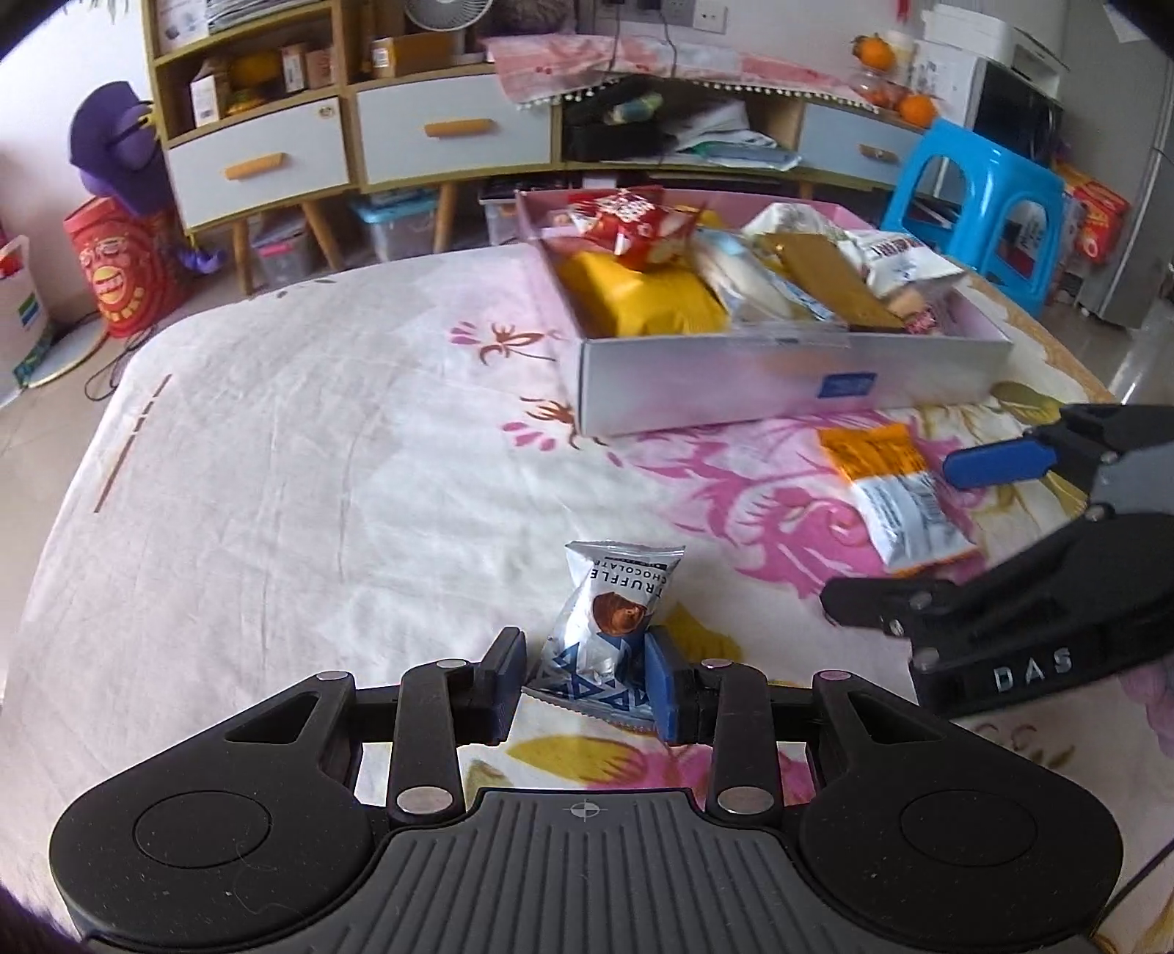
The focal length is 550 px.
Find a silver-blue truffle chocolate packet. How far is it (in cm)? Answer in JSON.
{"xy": [613, 610], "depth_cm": 14.5}
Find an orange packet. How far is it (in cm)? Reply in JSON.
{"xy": [892, 492], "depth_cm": 19.1}
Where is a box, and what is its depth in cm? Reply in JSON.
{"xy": [734, 382], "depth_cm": 21.5}
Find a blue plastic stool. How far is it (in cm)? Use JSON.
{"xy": [984, 191], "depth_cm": 73.9}
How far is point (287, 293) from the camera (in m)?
0.315
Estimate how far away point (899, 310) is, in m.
0.229
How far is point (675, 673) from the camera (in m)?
0.106
